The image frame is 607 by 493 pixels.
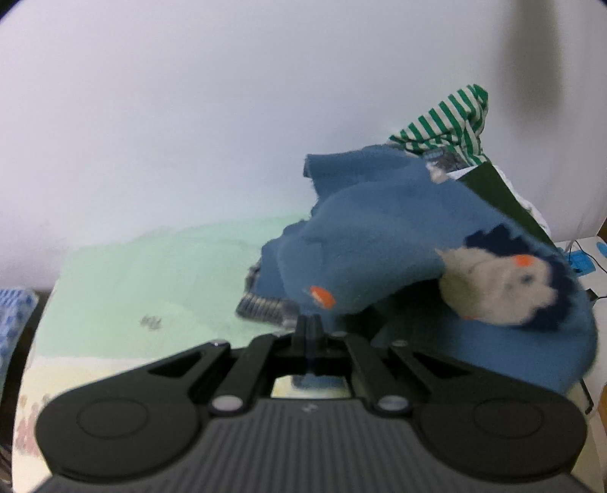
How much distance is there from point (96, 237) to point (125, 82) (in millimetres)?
293

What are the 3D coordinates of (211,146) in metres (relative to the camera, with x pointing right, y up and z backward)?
(-0.140, 0.147, -0.356)

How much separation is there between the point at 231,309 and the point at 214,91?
278 millimetres

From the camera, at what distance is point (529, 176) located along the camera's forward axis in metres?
0.453

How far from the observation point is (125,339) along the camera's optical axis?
29.1 centimetres

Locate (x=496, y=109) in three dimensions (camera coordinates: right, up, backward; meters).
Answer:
(0.305, 0.238, -0.353)

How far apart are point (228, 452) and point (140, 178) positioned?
0.432 metres

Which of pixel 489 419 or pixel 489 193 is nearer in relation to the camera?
pixel 489 419

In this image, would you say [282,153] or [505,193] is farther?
[282,153]

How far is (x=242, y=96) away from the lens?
31.5cm

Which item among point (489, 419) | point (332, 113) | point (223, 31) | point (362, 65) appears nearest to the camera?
point (489, 419)

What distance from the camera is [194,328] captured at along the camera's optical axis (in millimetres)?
311

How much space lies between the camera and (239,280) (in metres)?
0.364

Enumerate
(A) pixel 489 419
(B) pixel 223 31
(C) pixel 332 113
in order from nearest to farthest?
1. (A) pixel 489 419
2. (B) pixel 223 31
3. (C) pixel 332 113

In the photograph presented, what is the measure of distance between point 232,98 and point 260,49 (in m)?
0.074

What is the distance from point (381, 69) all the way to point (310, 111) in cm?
11.4

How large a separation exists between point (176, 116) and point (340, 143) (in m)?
0.232

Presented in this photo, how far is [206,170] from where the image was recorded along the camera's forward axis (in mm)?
379

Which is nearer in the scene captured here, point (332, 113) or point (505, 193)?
point (505, 193)

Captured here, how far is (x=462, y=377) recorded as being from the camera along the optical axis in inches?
2.54

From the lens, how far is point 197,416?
52 mm

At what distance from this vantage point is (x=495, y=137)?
1.279ft

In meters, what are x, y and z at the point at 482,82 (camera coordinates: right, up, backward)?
(0.264, 0.263, -0.322)
